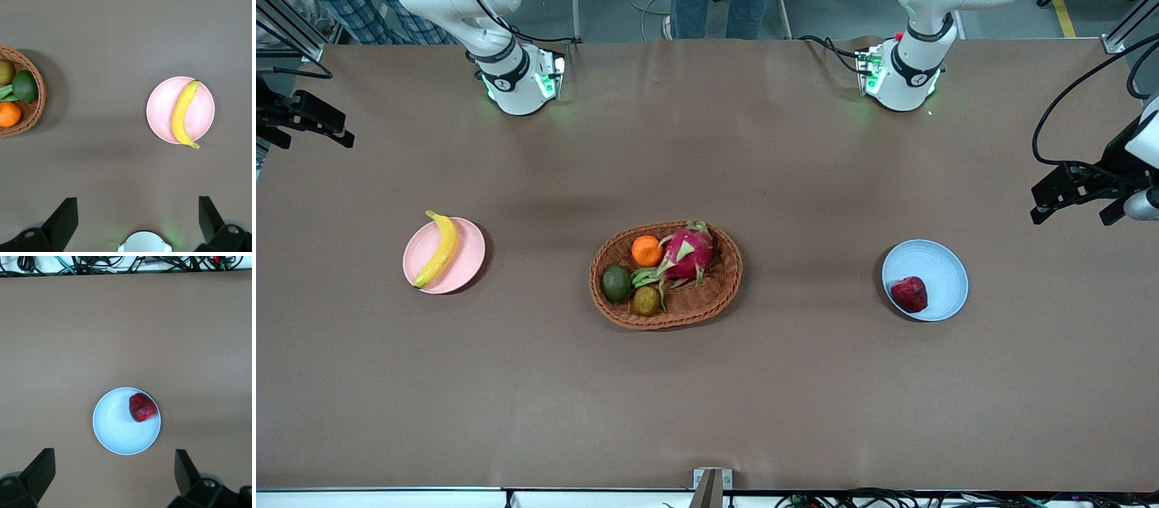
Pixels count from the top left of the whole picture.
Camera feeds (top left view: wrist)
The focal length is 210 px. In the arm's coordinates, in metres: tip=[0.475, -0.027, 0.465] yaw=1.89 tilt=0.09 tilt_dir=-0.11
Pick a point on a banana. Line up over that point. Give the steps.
Banana: pixel (182, 114)
Spot straight below the gripper: (152, 115)
Offset right in the image: about 0.087 m
Offset up in the image: about 0.003 m
Image right, in the arm's axes = (cos(yaw), sin(yaw)) = (cos(1.89), sin(1.89)) = (-0.314, 0.949)
Image up, in the arm's axes = (-sin(yaw), cos(yaw)) = (-0.949, -0.314)
Move = offset right * image right + offset up * image up = 0.087 * (-0.314, 0.949) + 0.003 * (-0.949, -0.314) = (-0.030, 0.082) m
New position = tip + move = (0.475, -0.027) + (-0.030, 0.082) = (0.445, 0.055) m
Length of the move = sqrt((-0.030)^2 + 0.082^2) = 0.087 m
Lined up to begin with (within 0.02 m)? 0.087 >= 0.02, so no
